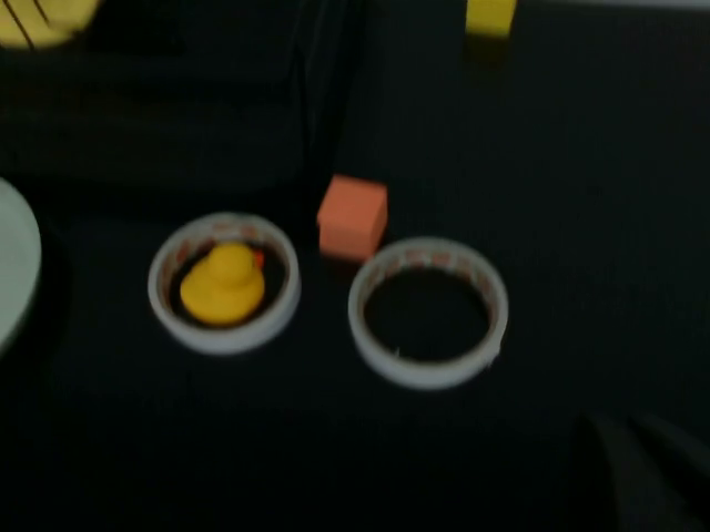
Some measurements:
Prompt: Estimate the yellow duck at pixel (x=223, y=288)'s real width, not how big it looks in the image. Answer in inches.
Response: approximately 2.1 in

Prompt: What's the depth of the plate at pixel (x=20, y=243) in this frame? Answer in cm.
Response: approximately 45.4 cm

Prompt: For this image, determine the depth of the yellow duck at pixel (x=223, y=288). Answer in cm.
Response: approximately 40.8 cm

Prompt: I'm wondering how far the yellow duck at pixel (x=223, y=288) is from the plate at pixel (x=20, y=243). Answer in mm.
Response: approximately 154 mm

